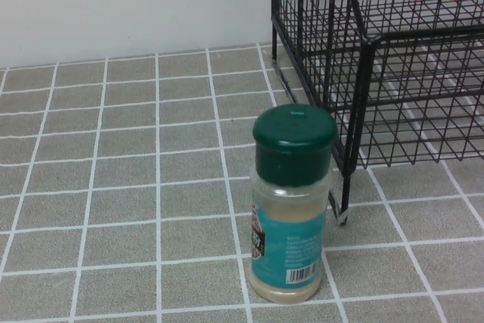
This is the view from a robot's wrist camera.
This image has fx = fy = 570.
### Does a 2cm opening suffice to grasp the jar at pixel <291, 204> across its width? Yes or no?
no

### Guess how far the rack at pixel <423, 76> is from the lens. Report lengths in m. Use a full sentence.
Seen from the camera, the rack at pixel <423, 76> lies at a depth of 0.467m.

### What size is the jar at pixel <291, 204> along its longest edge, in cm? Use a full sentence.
Lengthwise, the jar at pixel <291, 204> comes in at around 10.6cm.

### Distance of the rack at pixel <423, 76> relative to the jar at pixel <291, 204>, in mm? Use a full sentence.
From the jar at pixel <291, 204> to the rack at pixel <423, 76> it is 273mm.

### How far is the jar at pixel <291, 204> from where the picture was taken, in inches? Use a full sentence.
Seen from the camera, the jar at pixel <291, 204> lies at a depth of 10.6in.

